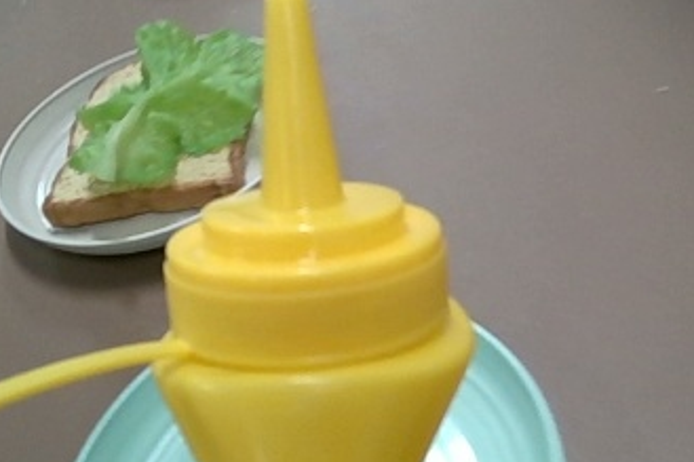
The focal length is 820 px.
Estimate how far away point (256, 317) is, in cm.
9.7
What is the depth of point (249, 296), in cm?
9.7
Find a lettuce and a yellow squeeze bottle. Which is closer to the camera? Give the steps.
Lettuce: pixel (190, 106), depth: about 47.7 cm
Yellow squeeze bottle: pixel (325, 338), depth: about 9.9 cm
Compare the depths: 9.9 < 47.7
Closer: yellow squeeze bottle
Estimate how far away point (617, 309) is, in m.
0.373
